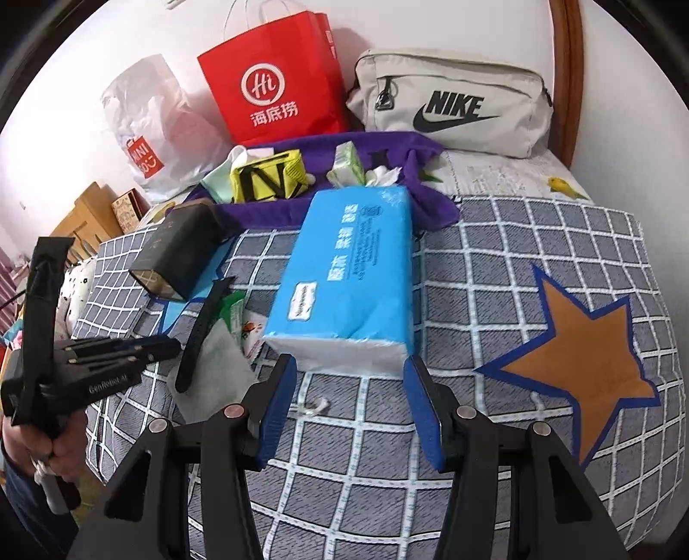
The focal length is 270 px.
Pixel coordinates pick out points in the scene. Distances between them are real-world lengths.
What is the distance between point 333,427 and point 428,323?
4.11 inches

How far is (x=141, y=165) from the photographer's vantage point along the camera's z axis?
0.380 m

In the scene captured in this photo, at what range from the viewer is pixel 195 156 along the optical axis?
0.413 meters

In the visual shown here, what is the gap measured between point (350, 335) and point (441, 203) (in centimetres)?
18.9

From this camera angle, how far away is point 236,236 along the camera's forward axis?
31.5 centimetres

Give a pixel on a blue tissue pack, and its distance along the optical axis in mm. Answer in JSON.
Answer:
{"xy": [349, 272], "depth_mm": 167}

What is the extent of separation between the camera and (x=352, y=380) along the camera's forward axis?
183mm

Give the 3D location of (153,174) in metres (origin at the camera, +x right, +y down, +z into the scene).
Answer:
(-0.415, -0.249, 0.401)

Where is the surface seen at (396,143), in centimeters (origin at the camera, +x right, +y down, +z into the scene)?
(7.2, -23.5, 36.5)

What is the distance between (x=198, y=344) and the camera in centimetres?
21.1

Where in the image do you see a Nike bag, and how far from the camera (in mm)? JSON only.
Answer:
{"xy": [452, 104], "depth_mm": 308}

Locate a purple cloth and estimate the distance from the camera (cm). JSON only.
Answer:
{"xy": [276, 216], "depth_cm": 29.1}

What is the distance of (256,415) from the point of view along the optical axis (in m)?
0.074

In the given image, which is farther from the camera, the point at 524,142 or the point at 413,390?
the point at 524,142

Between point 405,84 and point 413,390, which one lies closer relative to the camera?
point 413,390

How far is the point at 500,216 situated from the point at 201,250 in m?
0.347

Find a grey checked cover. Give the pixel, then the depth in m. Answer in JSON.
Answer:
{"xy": [538, 241], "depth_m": 0.220}

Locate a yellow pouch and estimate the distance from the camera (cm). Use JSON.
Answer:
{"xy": [267, 177], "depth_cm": 32.2}

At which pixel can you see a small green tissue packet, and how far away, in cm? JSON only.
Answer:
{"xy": [347, 162], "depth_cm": 26.3}

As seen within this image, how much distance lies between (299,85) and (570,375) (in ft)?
1.723

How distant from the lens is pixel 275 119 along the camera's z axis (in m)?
0.401

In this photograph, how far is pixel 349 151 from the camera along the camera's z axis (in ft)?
0.922
